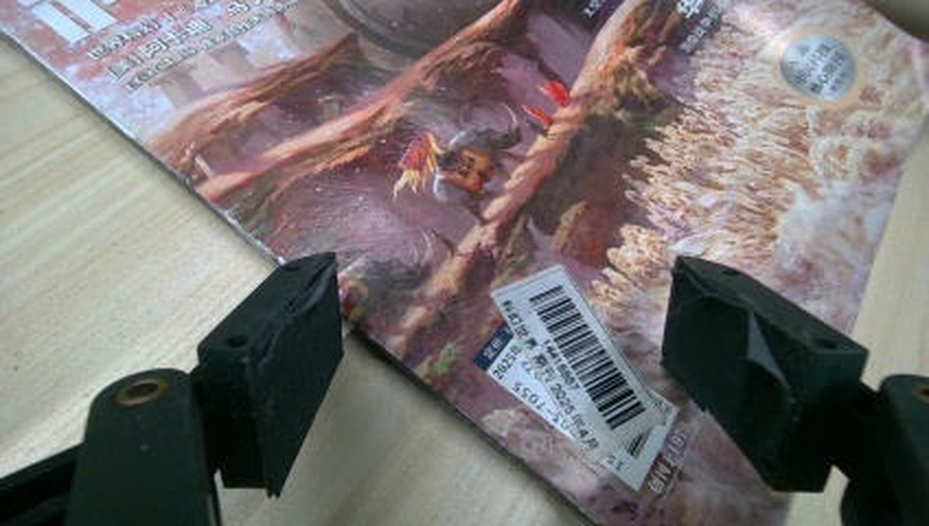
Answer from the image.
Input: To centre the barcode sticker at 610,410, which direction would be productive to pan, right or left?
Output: right
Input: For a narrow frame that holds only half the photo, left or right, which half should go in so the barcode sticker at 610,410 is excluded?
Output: left
